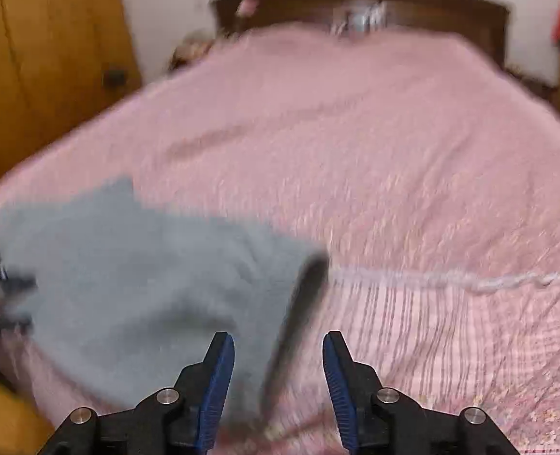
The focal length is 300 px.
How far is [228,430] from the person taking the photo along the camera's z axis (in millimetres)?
140

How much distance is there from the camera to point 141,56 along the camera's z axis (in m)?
2.353

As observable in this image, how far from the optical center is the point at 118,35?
2.061m

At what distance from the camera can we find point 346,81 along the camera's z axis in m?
0.652

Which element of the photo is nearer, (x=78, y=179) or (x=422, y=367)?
(x=422, y=367)

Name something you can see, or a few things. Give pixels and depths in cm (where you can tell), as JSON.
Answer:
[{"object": "pants", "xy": [144, 287], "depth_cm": 22.5}, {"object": "wardrobe", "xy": [37, 45]}]

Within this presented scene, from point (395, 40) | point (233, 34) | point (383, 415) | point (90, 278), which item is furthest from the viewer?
point (233, 34)

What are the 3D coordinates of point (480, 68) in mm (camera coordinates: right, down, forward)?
(780, -660, 863)

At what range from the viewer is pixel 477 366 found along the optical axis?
0.490ft

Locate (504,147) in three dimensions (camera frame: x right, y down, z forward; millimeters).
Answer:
(325, -129, 336)

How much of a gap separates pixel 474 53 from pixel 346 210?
1.751m

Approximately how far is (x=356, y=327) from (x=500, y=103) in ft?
2.200

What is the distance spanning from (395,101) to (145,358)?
56.1cm

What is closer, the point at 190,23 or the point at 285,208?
the point at 285,208

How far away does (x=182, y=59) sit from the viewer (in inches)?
70.11

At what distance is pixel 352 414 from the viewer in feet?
0.225

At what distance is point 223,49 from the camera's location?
5.266 ft

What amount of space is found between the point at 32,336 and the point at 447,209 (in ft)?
1.377
